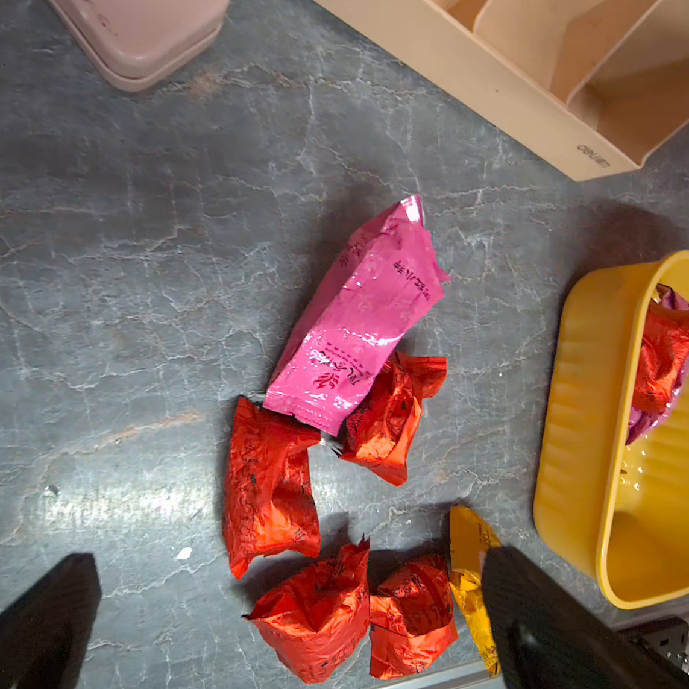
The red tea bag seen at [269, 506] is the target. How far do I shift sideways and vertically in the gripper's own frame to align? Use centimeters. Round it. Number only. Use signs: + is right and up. -1, -8
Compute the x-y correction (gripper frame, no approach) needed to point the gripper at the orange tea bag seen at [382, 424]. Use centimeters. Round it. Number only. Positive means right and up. 5, -6
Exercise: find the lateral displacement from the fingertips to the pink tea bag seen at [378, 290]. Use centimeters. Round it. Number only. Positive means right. 5
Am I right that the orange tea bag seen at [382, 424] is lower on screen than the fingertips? no
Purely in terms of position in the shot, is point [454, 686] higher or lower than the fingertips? lower
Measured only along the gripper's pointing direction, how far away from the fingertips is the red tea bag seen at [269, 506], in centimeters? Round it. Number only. 9
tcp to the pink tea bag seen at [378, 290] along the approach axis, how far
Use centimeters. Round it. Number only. 14
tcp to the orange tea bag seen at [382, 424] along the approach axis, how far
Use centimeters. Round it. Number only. 12
